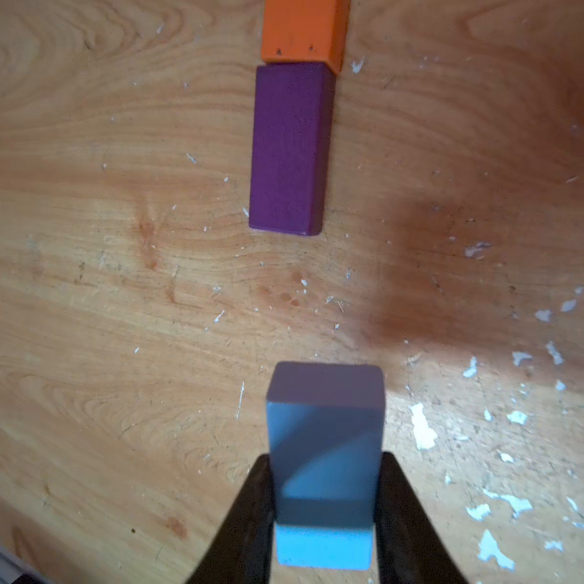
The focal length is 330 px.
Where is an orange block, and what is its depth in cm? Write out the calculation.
Location: (301, 25)
Edges: (262, 28), (345, 37)
Size in pixels = sqrt((345 - 262)^2 + (37 - 28)^2) = 83 px
Real size: about 3.2 cm
Depth = focal length * real size / size in pixels = 330 * 3.2 / 83 = 12.7 cm
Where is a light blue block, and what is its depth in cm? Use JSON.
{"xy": [325, 429], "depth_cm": 8.0}
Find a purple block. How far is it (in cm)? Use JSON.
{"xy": [289, 146], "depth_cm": 13.0}
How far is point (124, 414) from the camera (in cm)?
21.0
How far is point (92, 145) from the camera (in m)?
0.186
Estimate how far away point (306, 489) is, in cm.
8.6
